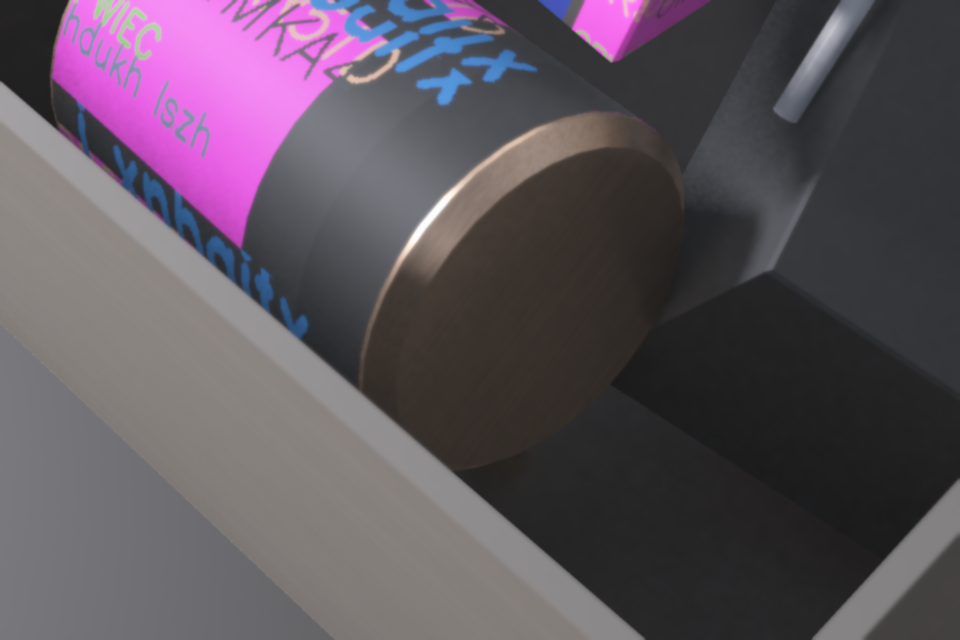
> Guess how far the spot at pixel 482,417 is from the lens. Reply in plain English.
In camera coordinates, the spot at pixel 482,417 has a depth of 37.2 cm.
> What is the depth value of the can located at 391,195? Reply in plain English.
Seen from the camera, the can located at 391,195 lies at a depth of 34.3 cm.
> depth of the spot at pixel 838,631
Reply in plain English.
Measured from the camera, the spot at pixel 838,631 is 25.4 cm away.
> What's the camera depth reading for the spot at pixel 62,69? Reply in plain English.
As far as I can tell, the spot at pixel 62,69 is 40.1 cm from the camera.
> Say the depth of the spot at pixel 74,577. Reply in plain English.
The camera sees the spot at pixel 74,577 at a depth of 51.4 cm.
